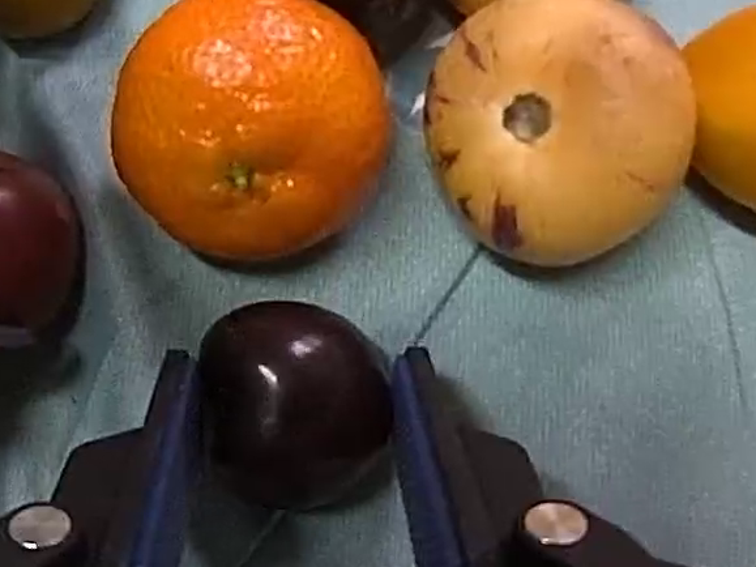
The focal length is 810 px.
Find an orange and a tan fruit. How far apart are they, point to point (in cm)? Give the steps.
Orange: at (248, 128), depth: about 11.7 cm
Tan fruit: at (560, 99), depth: about 11.7 cm
Gap across the image: about 4.7 cm
Depth gap = 11.7 - 11.7 = 0.0 cm
Straight-line distance = sqrt(gap across the image^2 + depth gap^2) = sqrt(4.7^2 + 0.0^2) = 4.7 cm
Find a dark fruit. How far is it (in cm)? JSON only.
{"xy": [293, 388], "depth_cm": 11.4}
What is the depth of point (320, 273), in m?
0.144
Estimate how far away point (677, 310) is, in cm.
13.0
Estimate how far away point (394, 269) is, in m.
0.142
